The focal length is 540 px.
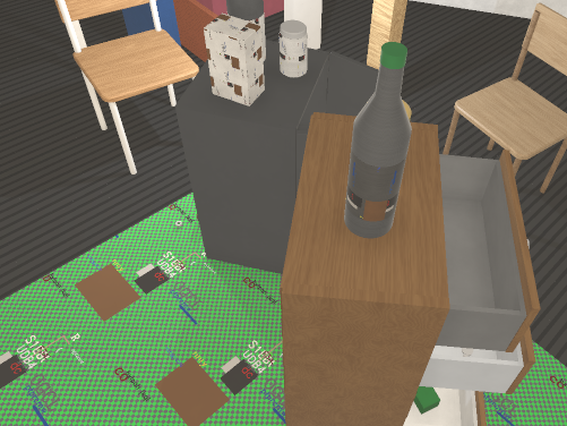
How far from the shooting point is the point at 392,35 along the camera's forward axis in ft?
9.023

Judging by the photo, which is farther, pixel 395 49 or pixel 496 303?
pixel 496 303

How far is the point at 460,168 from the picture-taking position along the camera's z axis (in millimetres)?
999

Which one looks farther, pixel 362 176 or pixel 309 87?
pixel 309 87

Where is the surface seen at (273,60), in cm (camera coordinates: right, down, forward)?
(-2.2, -36.4, 130.7)

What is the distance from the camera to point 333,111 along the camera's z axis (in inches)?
57.15

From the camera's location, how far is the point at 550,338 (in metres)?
2.113

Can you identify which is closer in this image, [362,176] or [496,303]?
[362,176]

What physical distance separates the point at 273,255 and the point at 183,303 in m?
0.265

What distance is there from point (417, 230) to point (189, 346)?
81.0cm

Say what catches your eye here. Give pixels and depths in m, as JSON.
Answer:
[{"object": "bottle", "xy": [378, 150], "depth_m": 0.672}, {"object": "block", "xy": [426, 399], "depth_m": 1.245}, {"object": "box", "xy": [235, 58], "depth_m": 1.114}, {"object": "jar", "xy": [293, 49], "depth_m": 1.198}]

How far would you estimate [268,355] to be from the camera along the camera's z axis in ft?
4.591

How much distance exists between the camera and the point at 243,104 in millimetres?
1198

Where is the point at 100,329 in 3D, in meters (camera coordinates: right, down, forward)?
(-0.455, 0.292, 1.466)

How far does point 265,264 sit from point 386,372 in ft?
2.289

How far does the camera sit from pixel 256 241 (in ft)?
4.839

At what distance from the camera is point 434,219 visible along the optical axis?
82.9 centimetres

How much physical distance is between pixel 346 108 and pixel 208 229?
487 mm
